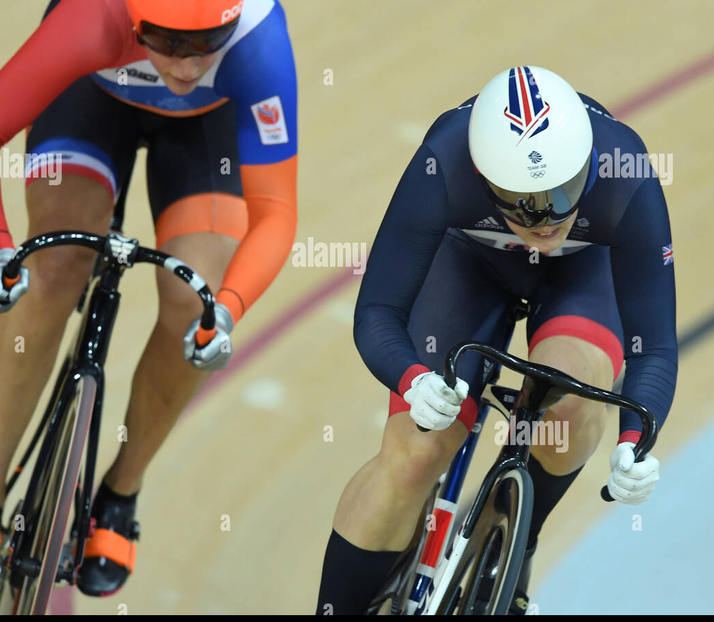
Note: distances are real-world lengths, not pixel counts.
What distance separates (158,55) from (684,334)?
316 cm

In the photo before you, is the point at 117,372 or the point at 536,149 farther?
the point at 117,372

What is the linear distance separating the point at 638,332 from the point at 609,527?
7.18ft

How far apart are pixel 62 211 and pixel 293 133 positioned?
1.85ft

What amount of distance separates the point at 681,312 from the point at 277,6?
276 cm

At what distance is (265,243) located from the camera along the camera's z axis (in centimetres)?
525

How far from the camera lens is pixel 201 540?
21.5 feet

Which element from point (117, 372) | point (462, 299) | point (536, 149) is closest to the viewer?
point (536, 149)

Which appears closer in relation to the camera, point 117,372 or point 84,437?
point 84,437

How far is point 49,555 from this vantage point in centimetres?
502

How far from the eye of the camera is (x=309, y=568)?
6.39 m

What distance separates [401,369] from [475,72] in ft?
16.9

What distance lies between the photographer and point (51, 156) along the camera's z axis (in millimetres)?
5410

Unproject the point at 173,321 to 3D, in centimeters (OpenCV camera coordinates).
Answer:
(-43, 2, 547)

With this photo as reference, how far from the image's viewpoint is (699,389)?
7.23m

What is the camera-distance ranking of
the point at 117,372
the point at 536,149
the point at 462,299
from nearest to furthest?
the point at 536,149, the point at 462,299, the point at 117,372

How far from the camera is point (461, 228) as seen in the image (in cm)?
452

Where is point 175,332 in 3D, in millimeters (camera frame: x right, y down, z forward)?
(-428, 50, 5473)

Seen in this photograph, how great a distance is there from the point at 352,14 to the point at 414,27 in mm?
292

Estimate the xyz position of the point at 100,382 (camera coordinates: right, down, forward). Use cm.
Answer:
(-56, 16, 506)

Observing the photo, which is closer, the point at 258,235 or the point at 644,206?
the point at 644,206

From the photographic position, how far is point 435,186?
4.34m

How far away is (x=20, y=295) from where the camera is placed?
4769 millimetres
